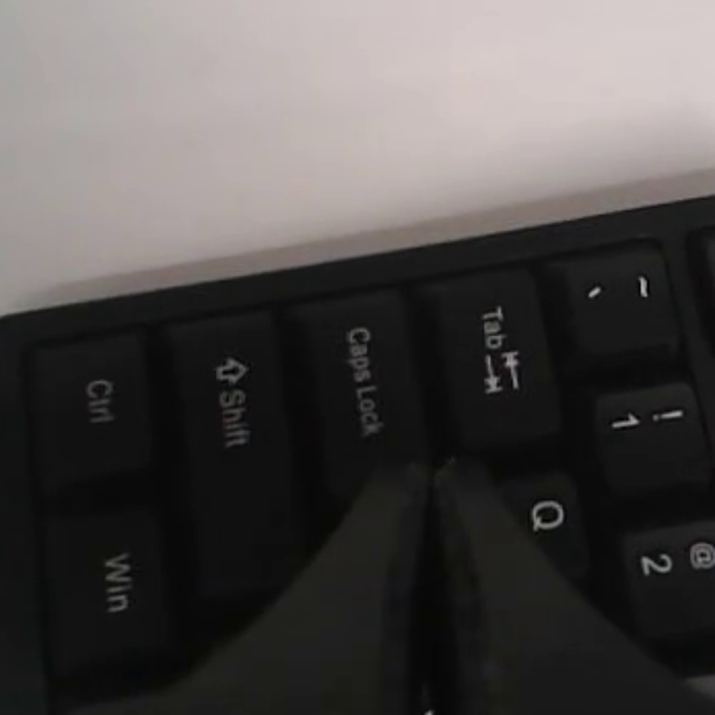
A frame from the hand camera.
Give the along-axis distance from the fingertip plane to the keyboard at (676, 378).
roughly 0.029 meters
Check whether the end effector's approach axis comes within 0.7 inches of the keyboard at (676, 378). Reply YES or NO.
NO
